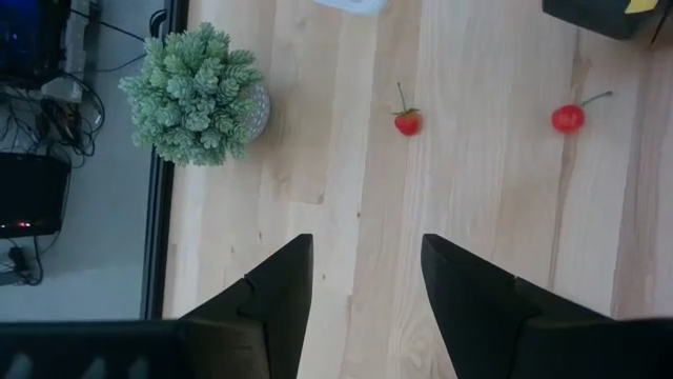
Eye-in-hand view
When listing objects in order starting from the image's left edge, does the stem at (606, 94) come before or after the gripper?
After
If the little strawberry at (410, 119) and the stem at (606, 94) exchange spots in this image, where does the stem at (606, 94) sit relative to the little strawberry at (410, 119), left or right?
Left
